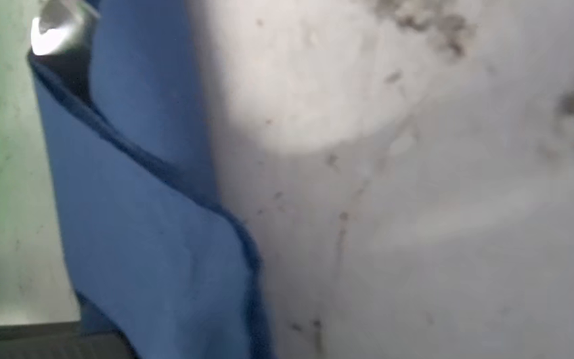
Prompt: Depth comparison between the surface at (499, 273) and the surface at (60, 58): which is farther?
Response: The surface at (60, 58).

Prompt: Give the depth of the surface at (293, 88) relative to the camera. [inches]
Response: Approx. 4.0 inches.

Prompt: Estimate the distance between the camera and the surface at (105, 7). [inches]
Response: Approx. 4.1 inches.

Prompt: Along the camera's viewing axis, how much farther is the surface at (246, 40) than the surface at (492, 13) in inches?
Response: Approx. 1.0 inches.

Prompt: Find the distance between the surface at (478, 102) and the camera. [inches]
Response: Approx. 3.3 inches.

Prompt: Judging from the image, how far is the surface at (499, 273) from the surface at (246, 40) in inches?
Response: Approx. 2.6 inches.

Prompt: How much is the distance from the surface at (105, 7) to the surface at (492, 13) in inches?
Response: Approx. 3.1 inches.

